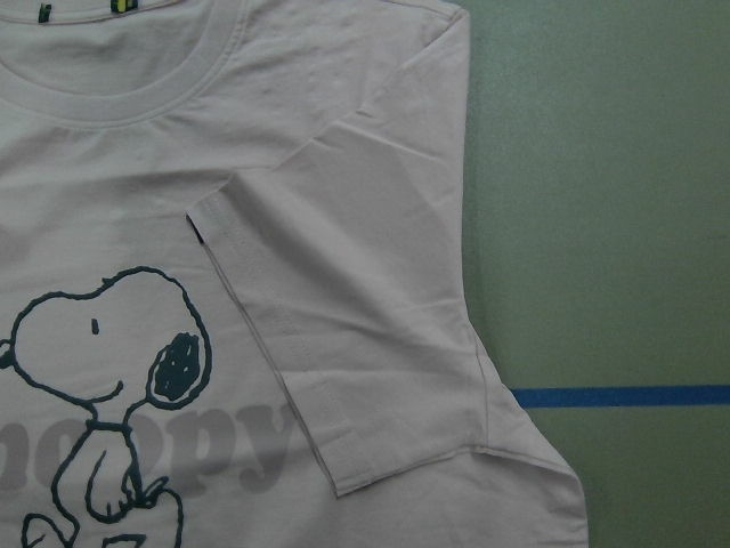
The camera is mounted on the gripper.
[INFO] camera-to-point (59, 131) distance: 31 cm
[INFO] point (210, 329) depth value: 29 cm
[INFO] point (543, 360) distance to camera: 28 cm
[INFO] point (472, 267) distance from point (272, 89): 15 cm
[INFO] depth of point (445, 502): 27 cm
